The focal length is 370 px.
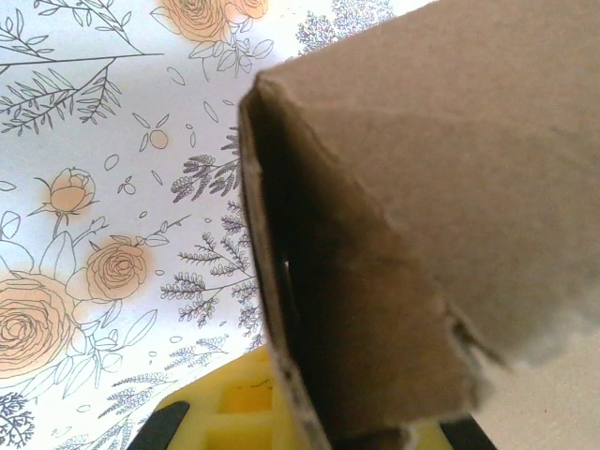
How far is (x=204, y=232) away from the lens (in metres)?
0.20

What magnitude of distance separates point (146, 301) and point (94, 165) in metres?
0.07

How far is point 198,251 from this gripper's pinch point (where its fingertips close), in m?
0.12

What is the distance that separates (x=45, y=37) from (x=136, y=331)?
131 millimetres

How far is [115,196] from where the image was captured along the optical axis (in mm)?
164

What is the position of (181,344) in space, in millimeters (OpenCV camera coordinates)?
(-64, 63, 192)

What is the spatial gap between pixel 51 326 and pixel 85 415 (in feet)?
0.14

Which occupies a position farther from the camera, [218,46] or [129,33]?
[218,46]

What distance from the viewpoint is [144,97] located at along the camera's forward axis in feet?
0.56

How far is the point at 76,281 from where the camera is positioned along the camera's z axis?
15.4 cm

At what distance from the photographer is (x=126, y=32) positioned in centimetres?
16.4

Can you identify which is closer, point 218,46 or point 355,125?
point 355,125

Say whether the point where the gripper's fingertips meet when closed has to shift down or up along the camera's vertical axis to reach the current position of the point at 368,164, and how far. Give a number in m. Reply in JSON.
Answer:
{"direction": "up", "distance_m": 0.044}

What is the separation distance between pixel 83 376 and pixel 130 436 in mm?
41

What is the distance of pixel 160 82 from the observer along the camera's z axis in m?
0.18

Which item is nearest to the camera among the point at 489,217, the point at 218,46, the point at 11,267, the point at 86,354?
the point at 489,217

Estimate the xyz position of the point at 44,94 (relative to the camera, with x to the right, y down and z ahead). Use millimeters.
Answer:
(-102, -52, 143)

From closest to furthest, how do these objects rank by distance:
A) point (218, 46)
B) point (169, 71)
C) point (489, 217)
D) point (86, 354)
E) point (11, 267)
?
point (489, 217) → point (11, 267) → point (86, 354) → point (169, 71) → point (218, 46)

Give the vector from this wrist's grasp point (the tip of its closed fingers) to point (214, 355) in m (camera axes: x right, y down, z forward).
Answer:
(-0.053, 0.040, 0.114)

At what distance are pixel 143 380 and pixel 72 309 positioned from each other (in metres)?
0.05

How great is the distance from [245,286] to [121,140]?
0.11 metres

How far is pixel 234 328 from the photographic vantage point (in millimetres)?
218

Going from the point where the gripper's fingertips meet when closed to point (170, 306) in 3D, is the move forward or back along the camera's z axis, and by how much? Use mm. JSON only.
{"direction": "forward", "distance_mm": 92}

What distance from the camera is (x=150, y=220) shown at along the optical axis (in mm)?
177

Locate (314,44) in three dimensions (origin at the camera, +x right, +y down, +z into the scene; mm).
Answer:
(8, -129, 258)

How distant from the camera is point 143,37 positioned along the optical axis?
170mm

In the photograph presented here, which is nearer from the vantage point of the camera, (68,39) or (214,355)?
(68,39)
